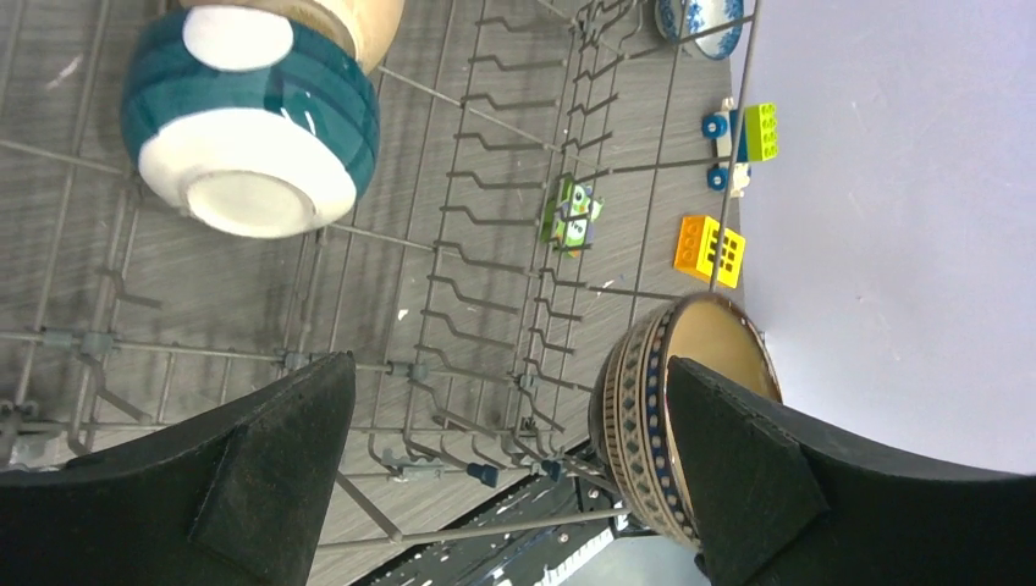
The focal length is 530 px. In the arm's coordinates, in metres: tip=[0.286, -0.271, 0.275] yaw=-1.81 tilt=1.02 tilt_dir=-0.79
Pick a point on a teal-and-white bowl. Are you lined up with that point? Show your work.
Teal-and-white bowl: at (253, 131)
Going straight down, the gripper lands at: (260, 306)
Gap right in the picture ≈ -0.036 m
Gap up in the picture ≈ 0.082 m
Picture right, in the arm's axes = (cos(yaw), sin(yaw)) = (cos(-1.81), sin(-1.81)) = (-0.237, -0.972)
Picture up, in the arm's axes = (-sin(yaw), cos(yaw)) = (0.972, -0.237)
Move = gap right × picture right + gap up × picture up = -0.036 × (-0.237, -0.972) + 0.082 × (0.972, -0.237) = (0.088, 0.016) m
Goal = tip + move = (0.286, -0.271) + (0.088, 0.016) = (0.374, -0.255) m
Distance to move = √(0.088² + 0.016²) = 0.089 m
Lined up (within 0.02 m)? 0.089 ≥ 0.02, so no
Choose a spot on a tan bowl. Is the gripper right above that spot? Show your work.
Tan bowl: at (354, 33)
Going straight down, the gripper lands at: (260, 306)
Gap right in the picture ≈ 0.014 m
Gap up in the picture ≈ 0.138 m
Picture right, in the arm's axes = (cos(yaw), sin(yaw)) = (cos(-1.81), sin(-1.81)) = (-0.237, -0.972)
Picture up, in the arm's axes = (-sin(yaw), cos(yaw)) = (0.972, -0.237)
Move = gap right × picture right + gap up × picture up = 0.014 × (-0.237, -0.972) + 0.138 × (0.972, -0.237) = (0.131, -0.046) m
Goal = tip + move = (0.286, -0.271) + (0.131, -0.046) = (0.417, -0.317) m
Distance to move = √(0.131² + (-0.046)²) = 0.139 m
Lined up (within 0.02 m)? 0.139 ≥ 0.02, so no
